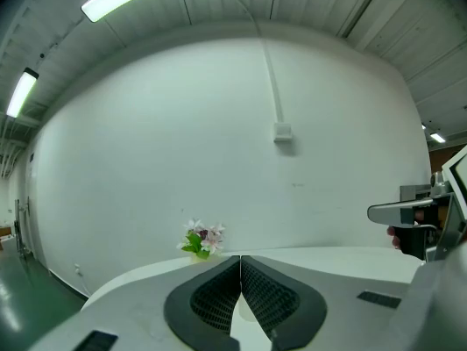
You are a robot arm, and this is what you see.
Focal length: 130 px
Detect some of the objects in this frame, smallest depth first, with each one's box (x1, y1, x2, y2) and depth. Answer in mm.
- white pink flower bouquet: [177, 219, 225, 260]; 414 mm
- white wall socket box: [273, 122, 293, 142]; 567 mm

